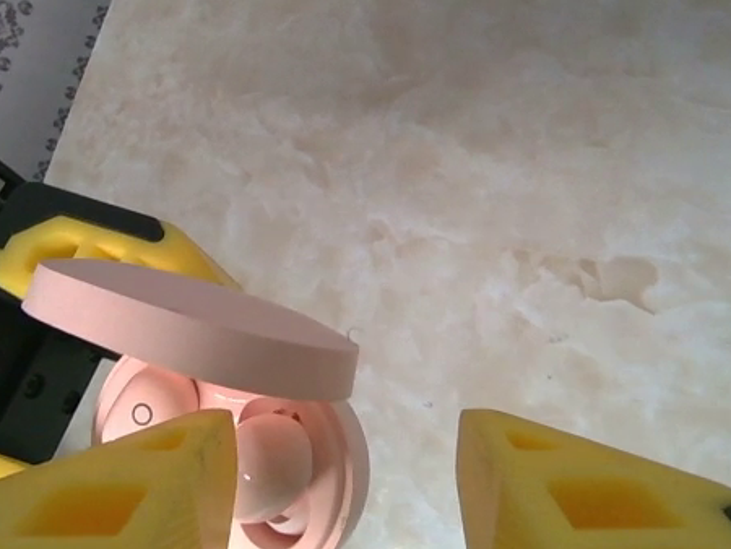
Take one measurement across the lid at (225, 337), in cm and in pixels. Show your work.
True size ≈ 5.4 cm
Endpoints: (34, 274), (353, 380)
Size in the image = sqrt((353 - 34)^2 + (380 - 274)^2) = 336 px
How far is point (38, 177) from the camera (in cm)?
68.3
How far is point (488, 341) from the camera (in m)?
0.364
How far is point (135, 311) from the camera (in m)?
0.091
